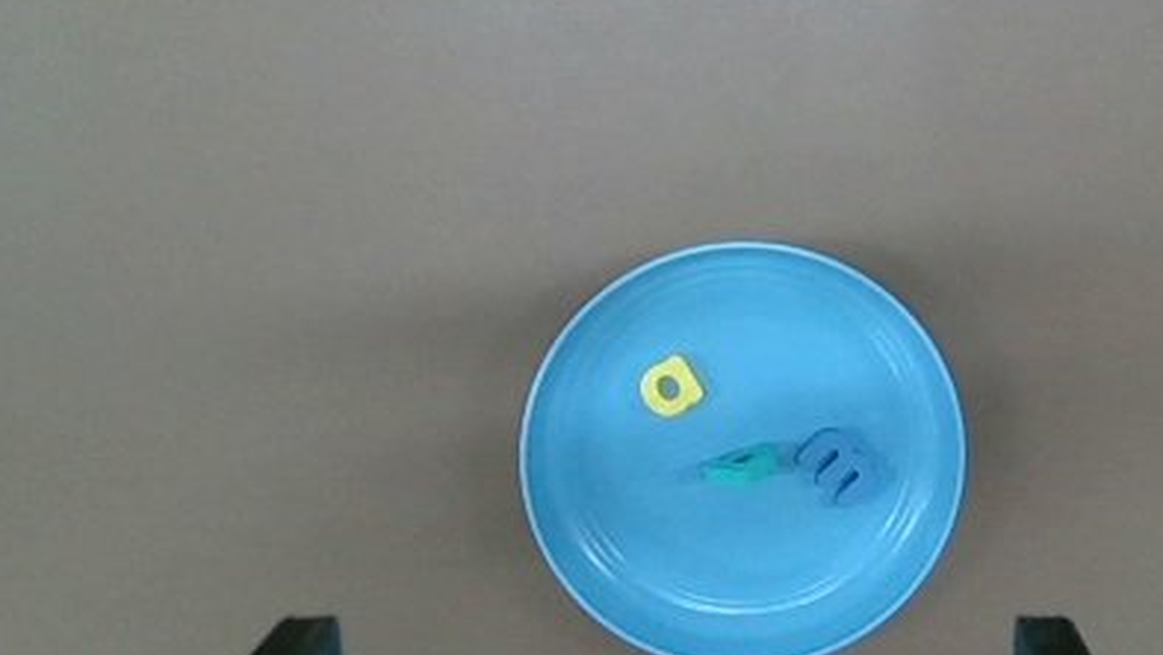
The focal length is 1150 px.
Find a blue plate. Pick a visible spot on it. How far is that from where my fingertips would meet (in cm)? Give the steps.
Where the fingertips would meet: at (681, 643), depth ~ 16.4 cm
Blue plate: at (721, 573), depth ~ 53.0 cm
Ahead = object depth - fingertip depth = 53.0 - 16.4 = 36.6 cm
Right of the fingertips ~ -0.4 cm
Down from the fingertips ~ 10.6 cm
Straight-line distance = sqrt(ahead**2 + right**2 + down**2) = sqrt(36.6**2 + (-0.4)**2 + 10.6**2) = 38.1 cm
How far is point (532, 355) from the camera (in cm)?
52.5
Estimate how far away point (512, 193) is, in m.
0.517
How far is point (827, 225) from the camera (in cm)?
52.3
